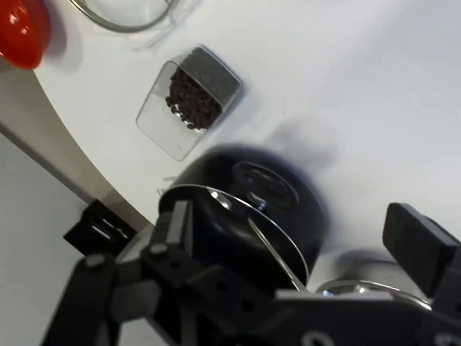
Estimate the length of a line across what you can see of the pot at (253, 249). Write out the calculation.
Real span ≈ 22.5 cm
Edges: (175, 180), (321, 247)
Span in pixels = √((321 − 175)² + (247 − 180)²) = 161 px
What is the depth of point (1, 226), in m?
1.330
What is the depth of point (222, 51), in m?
0.426
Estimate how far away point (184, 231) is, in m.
0.130
